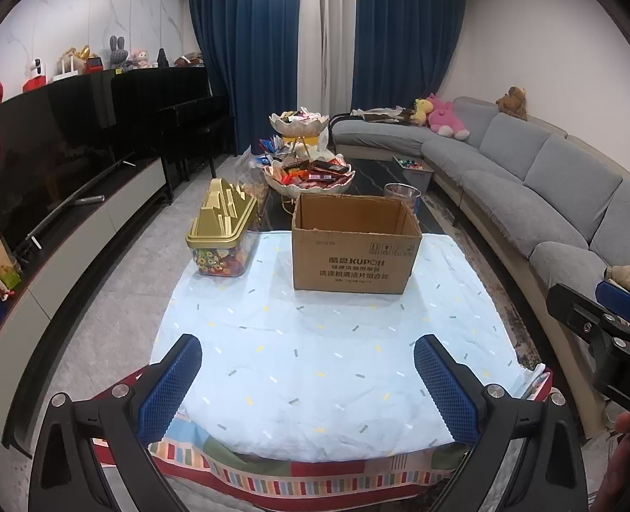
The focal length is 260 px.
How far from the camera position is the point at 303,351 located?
1.380ft

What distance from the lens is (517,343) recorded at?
832mm

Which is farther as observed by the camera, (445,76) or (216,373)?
(445,76)

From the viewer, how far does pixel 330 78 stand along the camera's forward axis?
2.297 m

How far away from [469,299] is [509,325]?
27.62 inches

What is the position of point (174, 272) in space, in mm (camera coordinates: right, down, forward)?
(-711, 79, 1174)

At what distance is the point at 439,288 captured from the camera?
545mm

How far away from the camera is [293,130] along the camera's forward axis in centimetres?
72.9

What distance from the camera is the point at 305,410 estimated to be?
1.105 feet

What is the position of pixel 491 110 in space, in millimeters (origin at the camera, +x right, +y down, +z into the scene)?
(1646, -1360, 1716)

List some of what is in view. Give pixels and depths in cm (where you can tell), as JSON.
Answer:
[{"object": "light blue cloth", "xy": [310, 356], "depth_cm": 41.5}, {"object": "gold lid", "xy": [222, 233], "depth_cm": 50.3}, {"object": "open cardboard box", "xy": [355, 246], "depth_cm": 45.4}, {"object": "grey corner sofa", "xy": [542, 187]}]

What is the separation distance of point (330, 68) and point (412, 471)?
3046 mm

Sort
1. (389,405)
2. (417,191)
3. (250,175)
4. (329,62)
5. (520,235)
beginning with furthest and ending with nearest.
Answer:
1. (329,62)
2. (520,235)
3. (250,175)
4. (417,191)
5. (389,405)

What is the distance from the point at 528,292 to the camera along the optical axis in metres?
0.840

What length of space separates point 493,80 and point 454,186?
1628 millimetres

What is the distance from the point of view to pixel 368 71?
2.233 metres

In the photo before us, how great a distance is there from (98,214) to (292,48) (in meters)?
2.355

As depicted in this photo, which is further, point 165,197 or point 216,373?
point 165,197
